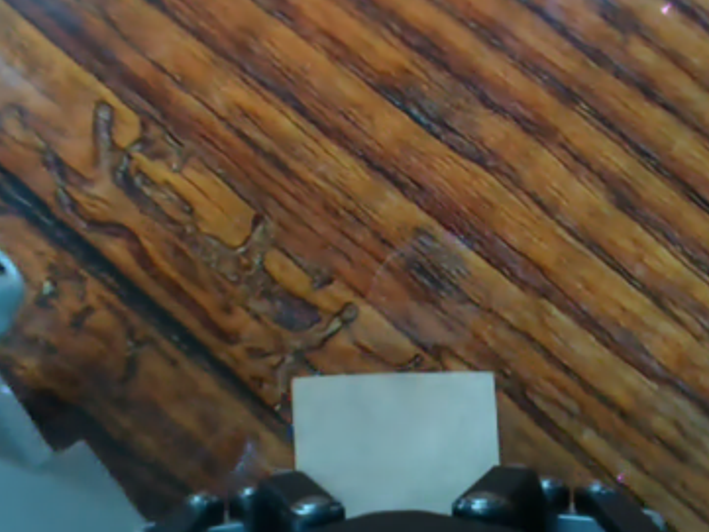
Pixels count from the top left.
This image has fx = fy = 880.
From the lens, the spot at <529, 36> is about 13.6 inches away.
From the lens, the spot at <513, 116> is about 13.7 inches away.
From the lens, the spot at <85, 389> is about 14.5 inches away.
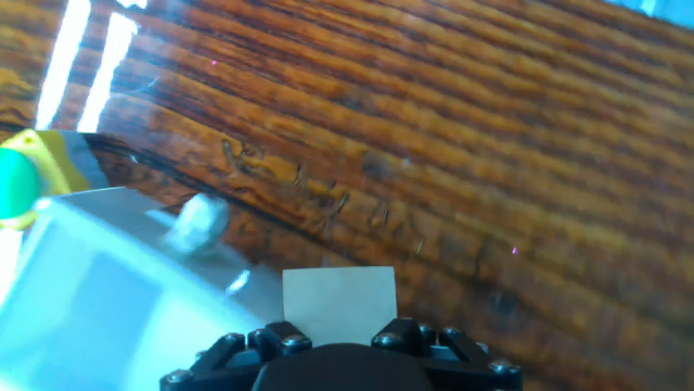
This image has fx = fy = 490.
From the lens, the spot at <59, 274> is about 12.9 inches away.
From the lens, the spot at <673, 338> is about 17.7 inches away.
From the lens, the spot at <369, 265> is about 18.5 inches away.
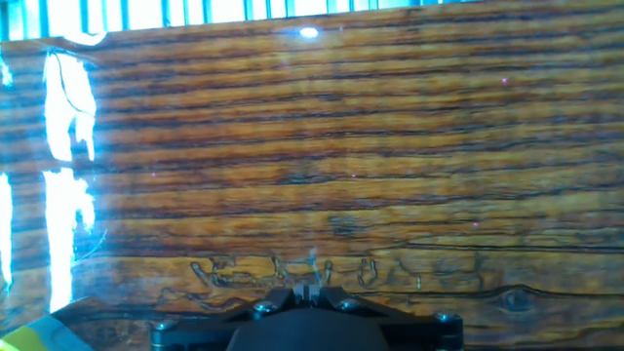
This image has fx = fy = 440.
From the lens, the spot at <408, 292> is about 16.4 inches away.
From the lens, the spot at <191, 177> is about 16.6 inches away.
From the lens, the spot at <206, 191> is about 16.6 inches away.
